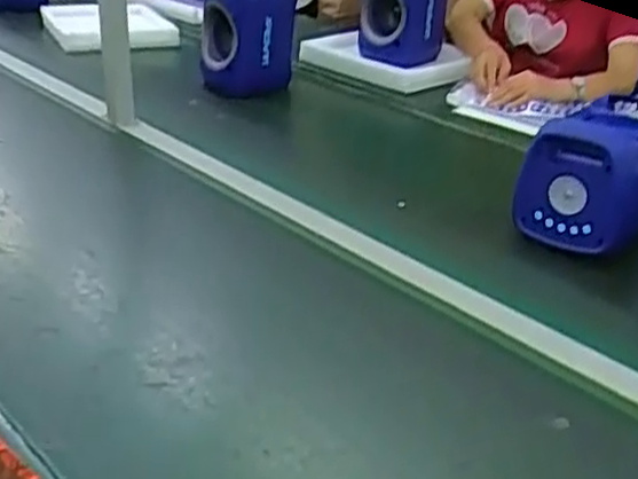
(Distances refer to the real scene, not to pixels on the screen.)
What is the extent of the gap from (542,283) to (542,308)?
0.033 metres

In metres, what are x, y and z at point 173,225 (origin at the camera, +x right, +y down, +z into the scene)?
(-0.209, -0.021, 1.203)

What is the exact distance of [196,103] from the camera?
160.5 cm

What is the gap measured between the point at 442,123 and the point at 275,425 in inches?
29.96

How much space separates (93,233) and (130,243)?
12.4cm

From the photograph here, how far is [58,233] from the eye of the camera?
1.353 m

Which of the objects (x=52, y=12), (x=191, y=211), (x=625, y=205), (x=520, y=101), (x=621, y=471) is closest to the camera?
(x=621, y=471)

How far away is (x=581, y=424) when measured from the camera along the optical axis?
75.9 cm

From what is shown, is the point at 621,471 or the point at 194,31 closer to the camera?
the point at 621,471

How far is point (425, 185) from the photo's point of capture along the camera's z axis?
150.1 cm

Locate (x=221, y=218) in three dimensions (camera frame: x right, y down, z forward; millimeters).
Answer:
(-137, -30, 1180)

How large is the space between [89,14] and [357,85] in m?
0.527

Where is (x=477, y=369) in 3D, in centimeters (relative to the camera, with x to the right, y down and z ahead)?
(14.9, 12.3, 78.7)

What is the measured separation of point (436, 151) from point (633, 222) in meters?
0.492

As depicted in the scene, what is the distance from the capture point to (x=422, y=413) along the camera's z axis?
744 mm

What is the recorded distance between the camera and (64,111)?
1.363m

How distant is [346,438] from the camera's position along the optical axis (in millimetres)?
723

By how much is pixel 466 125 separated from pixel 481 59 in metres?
0.166

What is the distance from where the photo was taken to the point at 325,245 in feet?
3.140

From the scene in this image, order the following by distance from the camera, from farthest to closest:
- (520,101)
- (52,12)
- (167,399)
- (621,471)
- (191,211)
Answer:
(52,12)
(520,101)
(191,211)
(167,399)
(621,471)

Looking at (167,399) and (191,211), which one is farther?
(191,211)

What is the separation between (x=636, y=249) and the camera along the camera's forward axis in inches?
39.78

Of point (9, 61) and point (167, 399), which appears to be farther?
point (9, 61)
